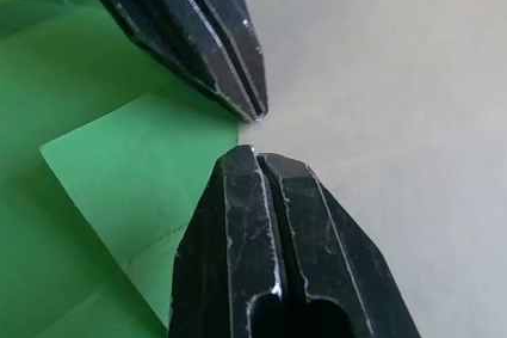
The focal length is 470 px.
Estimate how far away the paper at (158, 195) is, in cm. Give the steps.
Physical size ≈ 4.4 cm
Edges: (101, 238), (235, 140)
Size in pixels = √((235 − 101)² + (238 − 140)²) = 166 px
Distance = focal length × physical size / size in pixels = 470 × 4.4 / 166 = 12.5 cm
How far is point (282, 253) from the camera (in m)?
0.066
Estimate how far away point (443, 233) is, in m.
0.129
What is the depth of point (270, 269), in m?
0.062
